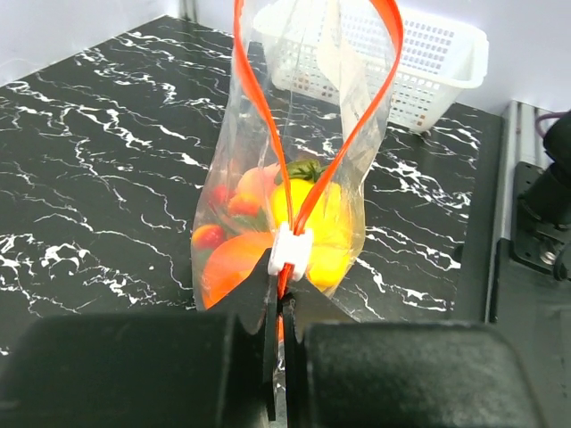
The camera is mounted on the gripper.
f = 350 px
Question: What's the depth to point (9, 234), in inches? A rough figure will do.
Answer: About 14 in from the camera.

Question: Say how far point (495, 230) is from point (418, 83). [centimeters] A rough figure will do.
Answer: I get 22 cm.

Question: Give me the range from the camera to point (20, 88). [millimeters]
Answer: The depth is 534 mm.

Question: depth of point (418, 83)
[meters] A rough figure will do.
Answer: Estimated at 0.48 m.

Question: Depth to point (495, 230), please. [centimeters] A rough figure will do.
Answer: Point (495, 230) sits about 44 cm away.

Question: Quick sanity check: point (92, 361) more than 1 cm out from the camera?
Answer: Yep

